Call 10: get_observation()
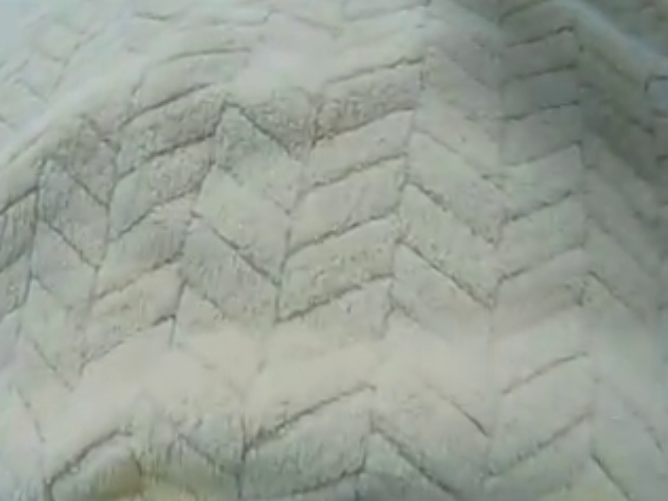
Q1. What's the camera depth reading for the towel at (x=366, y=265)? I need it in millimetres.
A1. Around 102 mm

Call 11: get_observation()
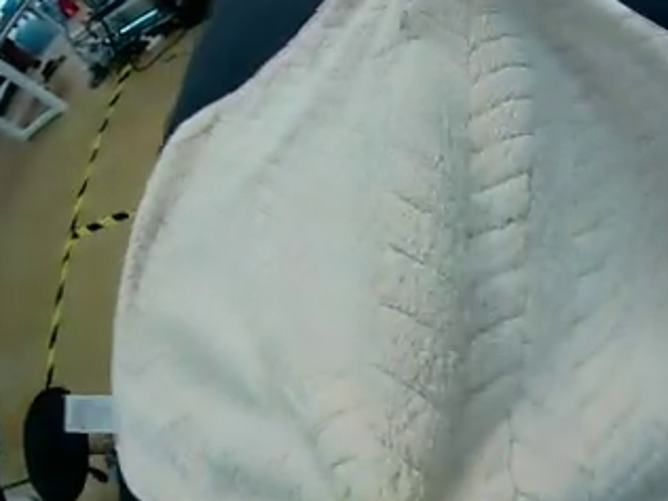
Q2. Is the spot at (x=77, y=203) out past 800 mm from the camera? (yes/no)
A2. Yes

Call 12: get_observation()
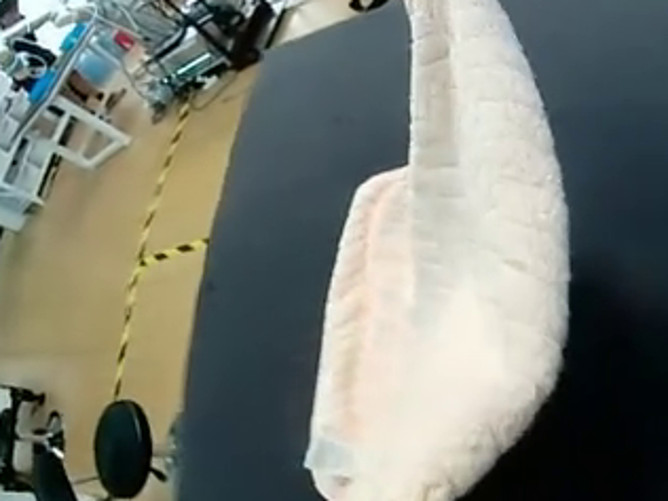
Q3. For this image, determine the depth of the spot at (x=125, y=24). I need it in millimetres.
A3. Around 2140 mm

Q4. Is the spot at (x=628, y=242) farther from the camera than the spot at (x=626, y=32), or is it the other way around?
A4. The spot at (x=626, y=32)

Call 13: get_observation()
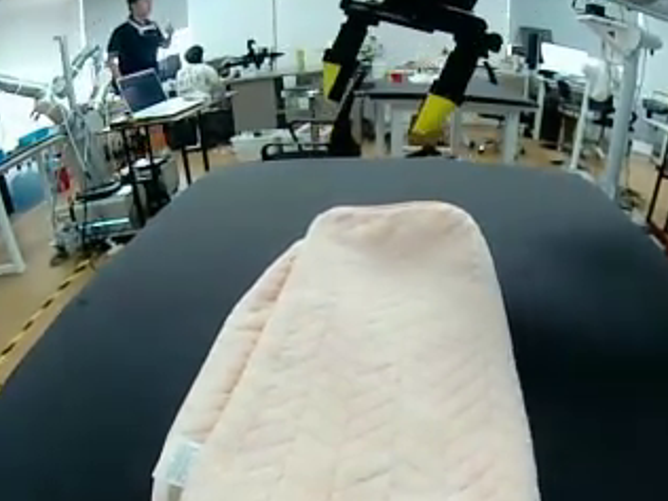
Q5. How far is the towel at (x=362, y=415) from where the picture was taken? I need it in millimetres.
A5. Around 211 mm

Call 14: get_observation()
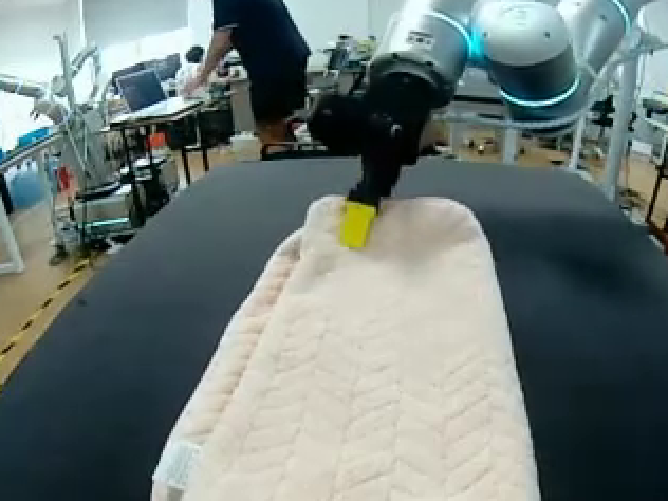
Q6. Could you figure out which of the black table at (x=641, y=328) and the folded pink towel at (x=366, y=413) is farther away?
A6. The black table

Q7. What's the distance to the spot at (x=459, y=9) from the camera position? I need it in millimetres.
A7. Around 448 mm

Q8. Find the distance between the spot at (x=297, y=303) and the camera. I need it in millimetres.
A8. Around 305 mm

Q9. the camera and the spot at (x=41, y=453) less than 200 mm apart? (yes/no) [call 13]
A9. No

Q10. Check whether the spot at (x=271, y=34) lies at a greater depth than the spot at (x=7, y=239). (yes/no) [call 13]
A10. Yes

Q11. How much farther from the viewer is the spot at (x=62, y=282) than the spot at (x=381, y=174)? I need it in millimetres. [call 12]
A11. Around 2058 mm

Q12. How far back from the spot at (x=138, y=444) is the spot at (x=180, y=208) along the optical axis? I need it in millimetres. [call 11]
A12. Around 73 mm

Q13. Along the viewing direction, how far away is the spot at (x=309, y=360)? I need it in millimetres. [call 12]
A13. Around 436 mm

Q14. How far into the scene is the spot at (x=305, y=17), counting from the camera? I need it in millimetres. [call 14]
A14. Around 3998 mm

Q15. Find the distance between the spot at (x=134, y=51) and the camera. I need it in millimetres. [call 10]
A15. Around 125 mm

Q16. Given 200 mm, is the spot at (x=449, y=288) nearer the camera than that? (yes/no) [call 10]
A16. Yes

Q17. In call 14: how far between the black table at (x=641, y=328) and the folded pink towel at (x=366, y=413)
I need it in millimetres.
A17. Around 272 mm

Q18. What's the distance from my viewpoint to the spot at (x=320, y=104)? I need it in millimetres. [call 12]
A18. Around 593 mm

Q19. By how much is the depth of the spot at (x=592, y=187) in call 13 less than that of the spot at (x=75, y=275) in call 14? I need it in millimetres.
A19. 1480 mm

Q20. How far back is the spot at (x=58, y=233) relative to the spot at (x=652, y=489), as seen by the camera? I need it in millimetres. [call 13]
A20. Around 2190 mm

